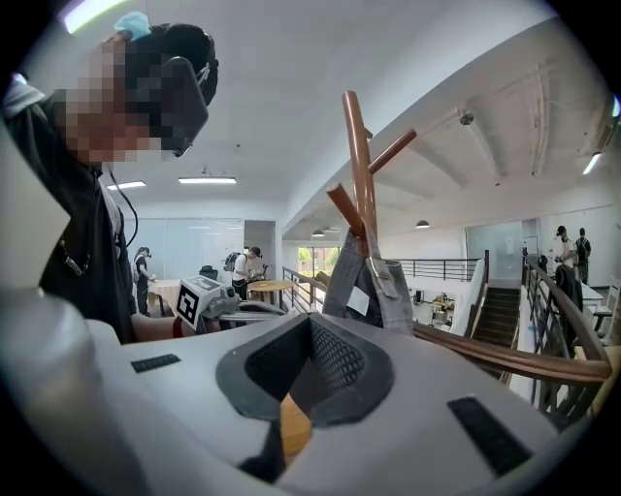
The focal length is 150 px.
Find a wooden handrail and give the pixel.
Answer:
(505, 359)

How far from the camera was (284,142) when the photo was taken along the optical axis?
104.82 inches

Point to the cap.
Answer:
[374, 276]

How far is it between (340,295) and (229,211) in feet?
13.57

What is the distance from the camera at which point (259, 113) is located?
1.91m

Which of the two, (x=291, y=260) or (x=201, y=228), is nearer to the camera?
(x=201, y=228)

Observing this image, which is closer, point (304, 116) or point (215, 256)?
point (304, 116)

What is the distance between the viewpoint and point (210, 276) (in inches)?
120.64

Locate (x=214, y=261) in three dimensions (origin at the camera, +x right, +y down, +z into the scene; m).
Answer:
(-2.517, 0.416, 3.410)

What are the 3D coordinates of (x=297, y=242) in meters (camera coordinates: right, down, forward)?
(-0.580, -0.100, 5.906)

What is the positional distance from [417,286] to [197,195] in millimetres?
8341

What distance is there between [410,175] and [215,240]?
5720 mm

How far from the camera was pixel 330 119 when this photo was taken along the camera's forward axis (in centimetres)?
143.5

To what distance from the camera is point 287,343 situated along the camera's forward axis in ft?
0.27

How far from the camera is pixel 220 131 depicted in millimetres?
2114

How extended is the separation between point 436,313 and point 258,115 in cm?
877.5

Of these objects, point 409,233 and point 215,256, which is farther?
point 409,233

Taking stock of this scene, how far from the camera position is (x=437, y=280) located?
452.6cm

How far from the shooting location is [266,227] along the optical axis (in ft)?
14.09
